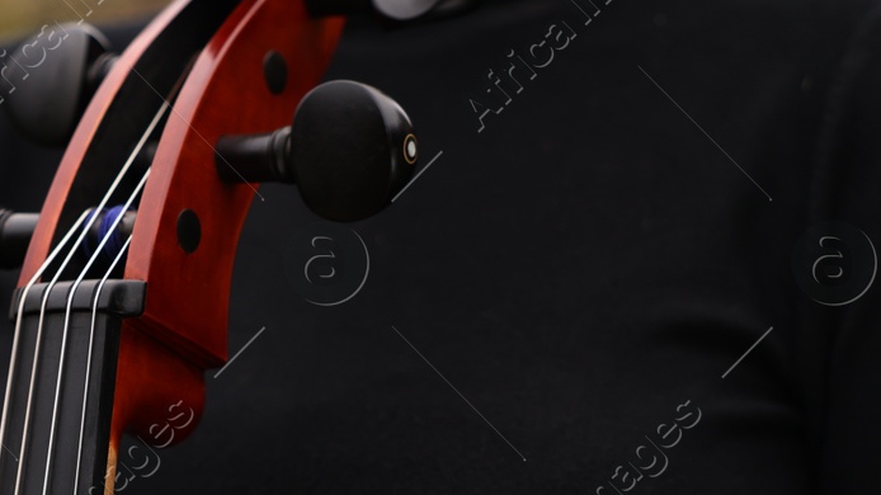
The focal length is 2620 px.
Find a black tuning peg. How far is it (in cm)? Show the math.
Location: (331, 151)
Edge pixels: (217, 159), (417, 145)
Apparent size = √((417 − 217)² + (159 − 145)²) = 200 px
Actual size ≈ 5.8 cm
Distance = focal length × actual size ÷ apparent size = 2620 × 5.8 ÷ 200 = 76.0 cm
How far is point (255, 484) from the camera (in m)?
0.87
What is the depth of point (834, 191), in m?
0.84
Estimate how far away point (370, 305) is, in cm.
90.1
